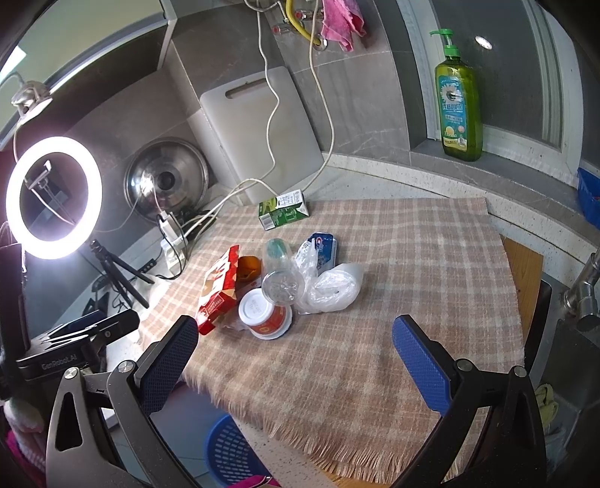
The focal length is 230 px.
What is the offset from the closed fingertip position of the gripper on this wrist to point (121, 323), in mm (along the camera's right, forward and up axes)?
(-139, 7, -21)

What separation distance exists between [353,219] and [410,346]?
391 mm

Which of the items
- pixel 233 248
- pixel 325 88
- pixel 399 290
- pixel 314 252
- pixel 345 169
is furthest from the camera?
pixel 345 169

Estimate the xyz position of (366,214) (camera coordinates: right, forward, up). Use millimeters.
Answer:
(142, 454, 73)

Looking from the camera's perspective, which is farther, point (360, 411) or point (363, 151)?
point (363, 151)

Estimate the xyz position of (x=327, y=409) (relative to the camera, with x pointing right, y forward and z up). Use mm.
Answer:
(33, 203, -171)

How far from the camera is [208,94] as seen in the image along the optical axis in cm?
44.9

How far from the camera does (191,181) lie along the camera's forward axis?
0.703m

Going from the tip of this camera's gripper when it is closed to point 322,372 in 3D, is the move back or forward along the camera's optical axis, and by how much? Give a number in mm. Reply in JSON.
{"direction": "forward", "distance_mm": 113}

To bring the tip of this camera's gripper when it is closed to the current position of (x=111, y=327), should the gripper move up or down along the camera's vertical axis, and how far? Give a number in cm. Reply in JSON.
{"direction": "down", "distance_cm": 2.2}

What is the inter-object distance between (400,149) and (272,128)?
1.114ft

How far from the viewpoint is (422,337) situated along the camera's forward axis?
0.084 metres

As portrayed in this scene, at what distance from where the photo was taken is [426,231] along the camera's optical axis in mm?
350

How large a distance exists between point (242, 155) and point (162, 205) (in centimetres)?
33.5

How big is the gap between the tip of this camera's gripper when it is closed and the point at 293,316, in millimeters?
217

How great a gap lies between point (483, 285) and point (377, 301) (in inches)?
6.35

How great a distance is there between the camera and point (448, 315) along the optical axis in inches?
9.24

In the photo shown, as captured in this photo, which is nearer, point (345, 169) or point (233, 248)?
point (233, 248)

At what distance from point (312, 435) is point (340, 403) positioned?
0.047 meters

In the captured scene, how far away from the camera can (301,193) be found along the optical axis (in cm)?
51.2

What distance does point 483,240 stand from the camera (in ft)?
0.950

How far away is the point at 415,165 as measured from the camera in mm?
459

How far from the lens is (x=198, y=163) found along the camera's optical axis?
70.4cm

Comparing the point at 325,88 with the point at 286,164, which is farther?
the point at 286,164

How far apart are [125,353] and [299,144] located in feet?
2.352

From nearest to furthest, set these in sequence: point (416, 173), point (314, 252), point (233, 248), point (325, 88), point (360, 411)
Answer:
point (360, 411) < point (314, 252) < point (233, 248) < point (416, 173) < point (325, 88)

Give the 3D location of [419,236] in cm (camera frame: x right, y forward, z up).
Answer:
(20.6, 34.8, 2.3)
